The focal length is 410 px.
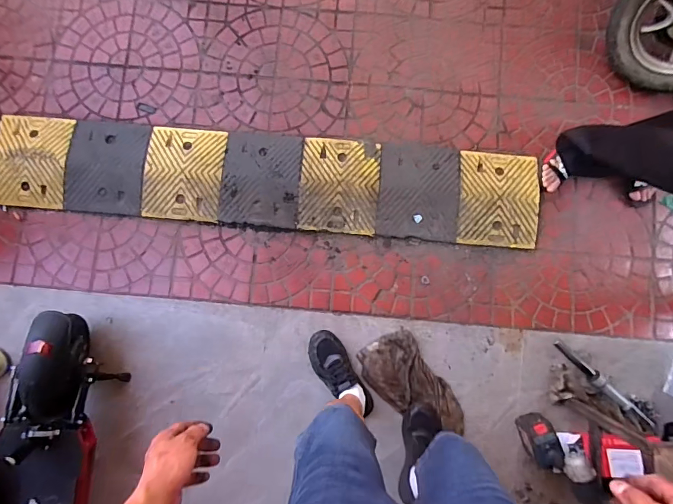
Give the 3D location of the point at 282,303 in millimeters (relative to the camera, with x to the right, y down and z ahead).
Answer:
(-166, 159, 1241)

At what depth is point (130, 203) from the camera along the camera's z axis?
4.122ft

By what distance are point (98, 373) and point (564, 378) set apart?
1.341m

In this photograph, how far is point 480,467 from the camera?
69.5 centimetres

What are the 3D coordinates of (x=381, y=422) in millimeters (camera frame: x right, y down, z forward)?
(136, 517, 1238)

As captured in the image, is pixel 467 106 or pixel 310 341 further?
pixel 467 106

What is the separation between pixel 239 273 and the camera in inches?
49.20

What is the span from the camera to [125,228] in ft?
4.126

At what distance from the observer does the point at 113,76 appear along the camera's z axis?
1.330 meters

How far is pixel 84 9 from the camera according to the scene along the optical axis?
1356 millimetres

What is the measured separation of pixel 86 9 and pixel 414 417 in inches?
67.24

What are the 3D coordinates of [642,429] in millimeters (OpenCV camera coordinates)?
(883, 515, 1207)

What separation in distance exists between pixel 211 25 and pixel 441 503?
4.857 feet

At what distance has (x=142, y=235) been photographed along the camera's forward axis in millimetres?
1254

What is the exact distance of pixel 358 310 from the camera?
1.244 metres

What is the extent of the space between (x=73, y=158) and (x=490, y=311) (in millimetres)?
1385

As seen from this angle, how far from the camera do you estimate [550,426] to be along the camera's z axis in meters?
1.183

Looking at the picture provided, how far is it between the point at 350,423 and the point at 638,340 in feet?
3.346

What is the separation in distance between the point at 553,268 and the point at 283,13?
1.201 metres
